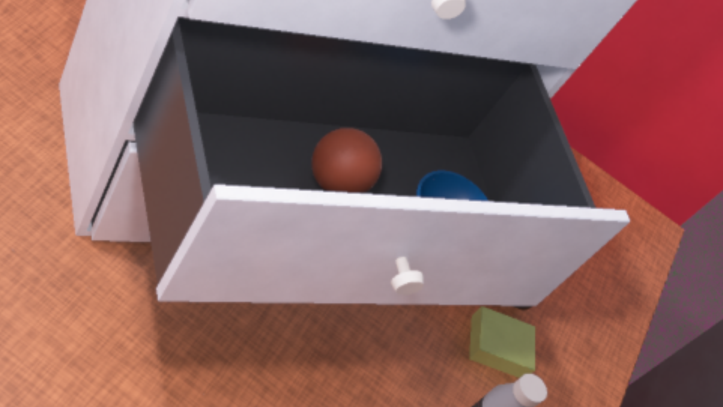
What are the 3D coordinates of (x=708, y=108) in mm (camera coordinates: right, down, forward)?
(468, -128, 1462)

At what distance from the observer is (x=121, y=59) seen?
0.956 metres

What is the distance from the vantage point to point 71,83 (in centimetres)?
112.7

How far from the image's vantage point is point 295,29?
0.876 meters

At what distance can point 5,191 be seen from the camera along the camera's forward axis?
107.0cm

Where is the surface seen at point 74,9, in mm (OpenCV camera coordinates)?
(-347, -234, 1257)

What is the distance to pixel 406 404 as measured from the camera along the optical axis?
1.137m

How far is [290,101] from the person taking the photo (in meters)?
1.025

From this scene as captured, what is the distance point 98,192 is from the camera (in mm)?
1023

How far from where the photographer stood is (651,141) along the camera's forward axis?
5.020ft

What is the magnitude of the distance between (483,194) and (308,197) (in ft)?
1.043
